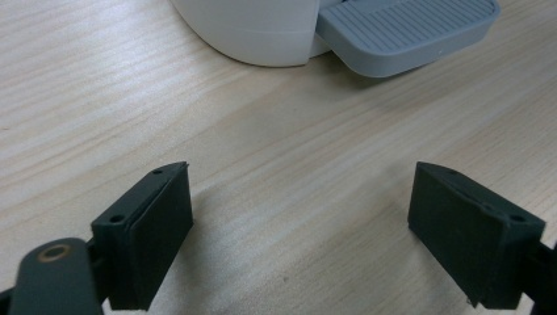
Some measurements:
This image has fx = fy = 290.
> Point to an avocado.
I can't find the avocado in this picture.
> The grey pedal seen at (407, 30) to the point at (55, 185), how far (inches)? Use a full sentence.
The actual distance between the grey pedal seen at (407, 30) and the point at (55, 185) is close to 6.1 inches.
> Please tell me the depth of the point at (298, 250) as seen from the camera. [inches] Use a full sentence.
Relative to the camera, the point at (298, 250) sits at a depth of 4.2 inches.
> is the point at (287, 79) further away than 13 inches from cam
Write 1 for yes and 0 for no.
0
